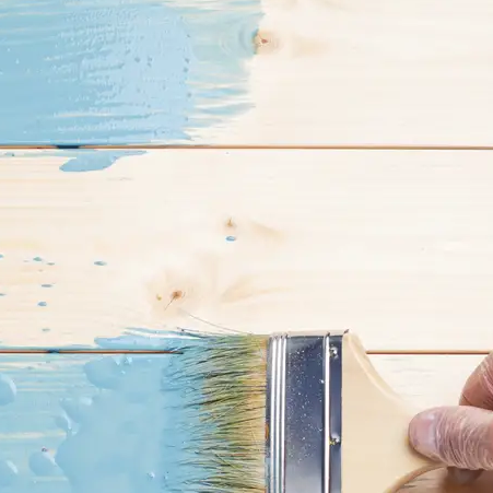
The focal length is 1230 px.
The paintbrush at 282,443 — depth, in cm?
57 cm.
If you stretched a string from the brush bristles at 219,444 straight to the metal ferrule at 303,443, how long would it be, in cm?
4 cm.
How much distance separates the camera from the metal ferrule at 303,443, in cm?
57 cm.
